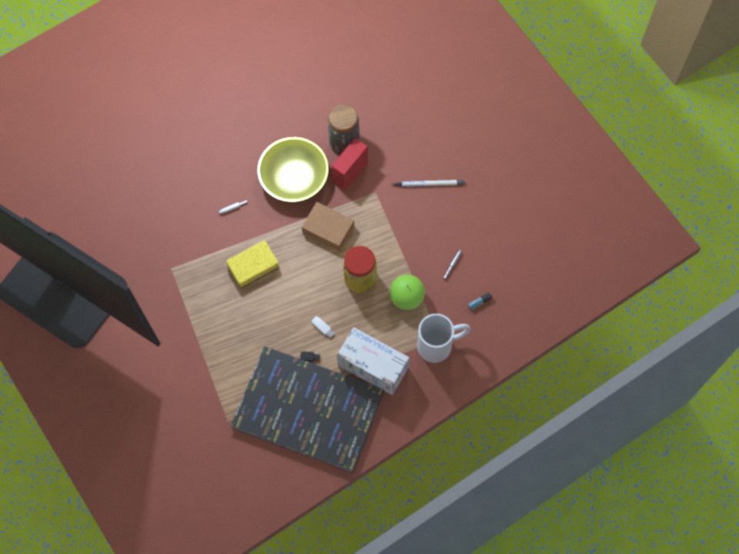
Q: How far away from the viewer does the USB stick at pixel (322, 327) sit in m?
A: 2.48 m.
Q: Measure how far the USB stick at pixel (322, 327) and the monitor at pixel (64, 285) are from each other. Report lengths in m.
A: 0.52 m.
Q: Depth to the sponge at pixel (252, 264), please. Report lengths in m.
A: 2.51 m.
Q: between the spot at (497, 389) and the box at pixel (372, 361) which is further from camera
A: The spot at (497, 389).
Q: Estimate how far from the lens the monitor at pixel (64, 285) is. Report lengths in m.
A: 2.51 m.
